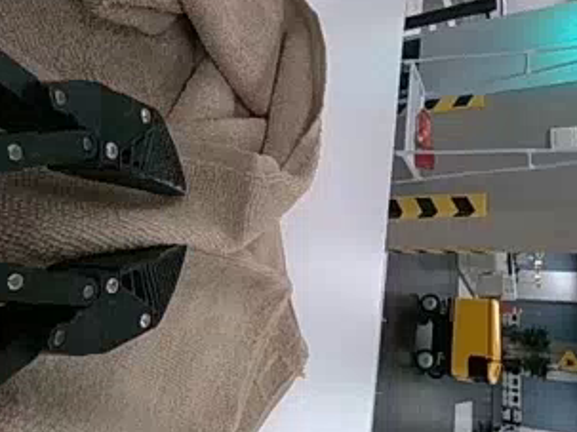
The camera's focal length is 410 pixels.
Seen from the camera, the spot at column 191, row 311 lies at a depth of 0.8 ft.
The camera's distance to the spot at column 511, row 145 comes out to 6.7 ft.
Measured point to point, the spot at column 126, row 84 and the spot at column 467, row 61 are 8.7 ft apart.
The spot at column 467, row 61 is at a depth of 7.9 ft.
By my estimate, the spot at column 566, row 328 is 38.2 ft from the camera.
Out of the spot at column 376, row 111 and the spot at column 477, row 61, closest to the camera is the spot at column 376, row 111.
